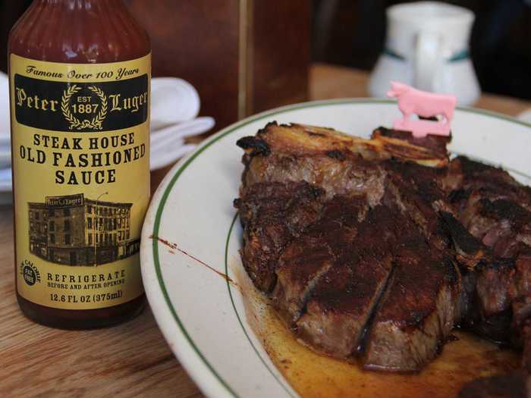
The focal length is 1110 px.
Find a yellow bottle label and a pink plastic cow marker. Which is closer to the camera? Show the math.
Yellow bottle label: pixel (80, 180), depth ≈ 51.9 cm
Pink plastic cow marker: pixel (422, 110), depth ≈ 66.6 cm
Comparison: 51.9 < 66.6
Closer to the camera: yellow bottle label
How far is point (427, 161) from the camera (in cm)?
63.6
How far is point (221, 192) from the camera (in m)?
0.620
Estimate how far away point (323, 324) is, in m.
0.524
